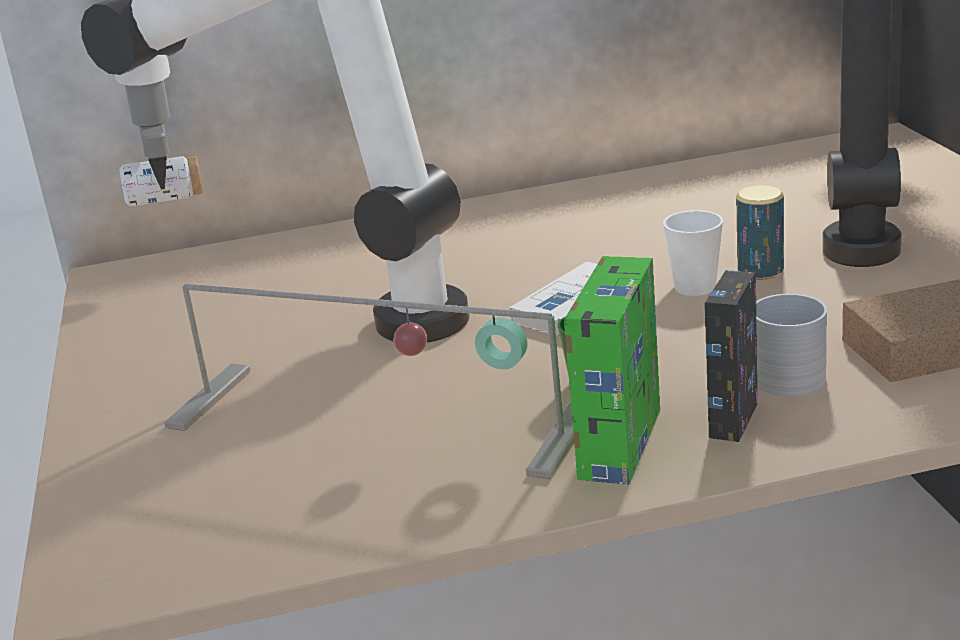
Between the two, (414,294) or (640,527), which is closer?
(640,527)

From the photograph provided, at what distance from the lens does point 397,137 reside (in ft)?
5.690

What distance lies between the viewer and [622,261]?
150.3cm

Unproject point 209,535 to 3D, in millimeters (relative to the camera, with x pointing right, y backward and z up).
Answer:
(-297, -1448, -236)

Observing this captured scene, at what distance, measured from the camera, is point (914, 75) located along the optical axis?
2.359 m

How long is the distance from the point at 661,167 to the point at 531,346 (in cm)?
70.5

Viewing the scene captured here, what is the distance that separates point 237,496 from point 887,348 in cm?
78.8

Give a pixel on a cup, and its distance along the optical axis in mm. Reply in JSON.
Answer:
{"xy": [694, 250], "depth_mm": 1829}

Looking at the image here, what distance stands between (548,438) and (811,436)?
0.300 metres

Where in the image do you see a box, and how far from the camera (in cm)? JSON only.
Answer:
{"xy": [613, 368], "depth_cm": 139.3}

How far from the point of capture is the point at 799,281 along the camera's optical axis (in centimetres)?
187.6

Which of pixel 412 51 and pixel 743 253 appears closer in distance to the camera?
pixel 743 253

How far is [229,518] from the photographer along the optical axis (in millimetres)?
1475

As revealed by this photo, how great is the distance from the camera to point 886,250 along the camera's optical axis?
74.26 inches

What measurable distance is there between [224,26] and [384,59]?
20.03 inches

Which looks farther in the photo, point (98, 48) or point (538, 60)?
point (538, 60)

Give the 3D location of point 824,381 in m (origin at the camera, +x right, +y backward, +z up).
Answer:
(0.419, -1.607, -0.075)

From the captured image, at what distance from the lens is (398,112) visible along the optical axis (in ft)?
5.672

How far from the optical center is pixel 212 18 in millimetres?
1799
